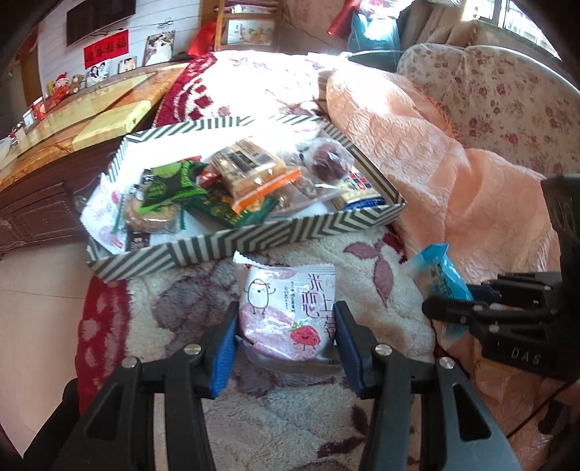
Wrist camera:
From where the camera sits, does point (243, 287) lie nearer than point (131, 129)?
A: Yes
B: No
A
Point (190, 337) is how far from the camera?
A: 292 mm
B: 144 mm
B
How far is point (131, 129) to point (279, 274)?
A: 457 mm
B: 938 mm
C: 1925 mm
A
How far away from the viewer does point (297, 400) sit?
A: 28 mm
B: 132 mm
C: 60 mm
B
So how far away from us is point (279, 274) in this picture?
A: 78 mm
B: 121 mm
B
I need the actual distance from point (297, 400) to point (274, 347), not the on-screen one.
A: 117 mm
B: 74 mm
B
What depth does the camera see point (274, 347) at?
A: 180 mm
B: 96 mm
B
